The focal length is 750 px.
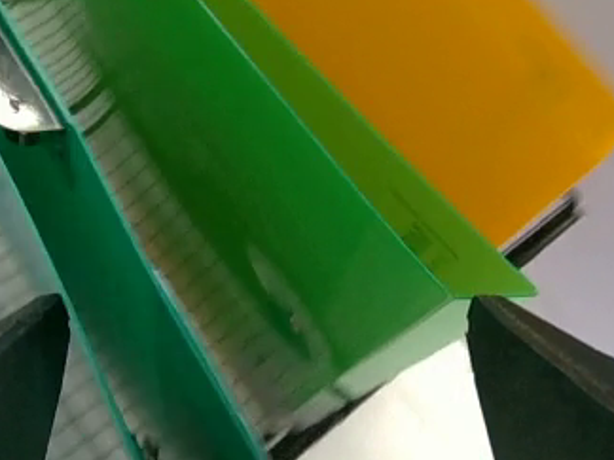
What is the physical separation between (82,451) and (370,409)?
18.9cm

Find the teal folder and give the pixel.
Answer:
[135,343]

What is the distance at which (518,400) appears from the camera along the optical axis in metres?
0.123

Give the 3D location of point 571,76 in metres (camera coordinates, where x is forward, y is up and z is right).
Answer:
(0.185, 0.038, 0.065)

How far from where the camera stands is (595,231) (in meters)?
0.435

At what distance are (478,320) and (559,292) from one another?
0.353m

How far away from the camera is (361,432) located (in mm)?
499

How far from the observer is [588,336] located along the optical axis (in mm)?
476

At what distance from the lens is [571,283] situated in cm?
46.5

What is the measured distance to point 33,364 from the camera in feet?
0.416

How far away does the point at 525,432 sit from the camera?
4.73 inches

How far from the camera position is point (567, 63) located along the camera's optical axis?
185 mm

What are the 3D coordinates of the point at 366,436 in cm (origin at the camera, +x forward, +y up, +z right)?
(49.9, -13.5, 3.9)
